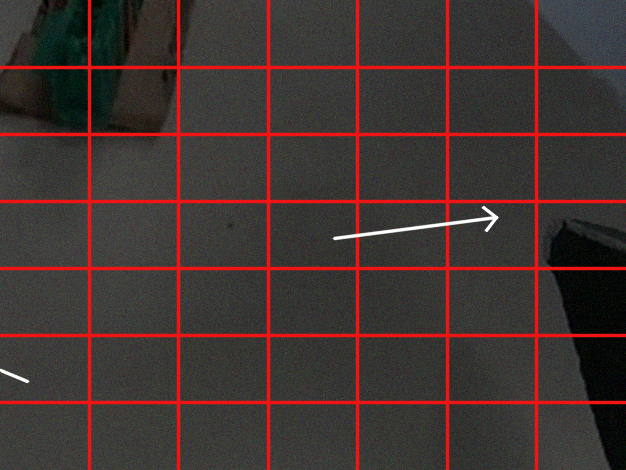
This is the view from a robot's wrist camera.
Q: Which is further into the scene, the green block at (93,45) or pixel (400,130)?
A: pixel (400,130)
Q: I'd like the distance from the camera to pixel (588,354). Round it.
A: roughly 0.10 meters
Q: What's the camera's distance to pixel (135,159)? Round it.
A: roughly 0.14 meters
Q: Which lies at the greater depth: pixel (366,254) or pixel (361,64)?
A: pixel (361,64)
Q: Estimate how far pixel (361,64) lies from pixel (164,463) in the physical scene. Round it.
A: roughly 0.08 meters
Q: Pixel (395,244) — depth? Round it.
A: roughly 0.14 meters
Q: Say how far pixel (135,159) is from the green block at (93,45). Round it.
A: roughly 0.02 meters
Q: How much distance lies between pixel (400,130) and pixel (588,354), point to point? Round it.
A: roughly 0.06 meters
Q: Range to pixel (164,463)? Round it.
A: roughly 0.11 meters
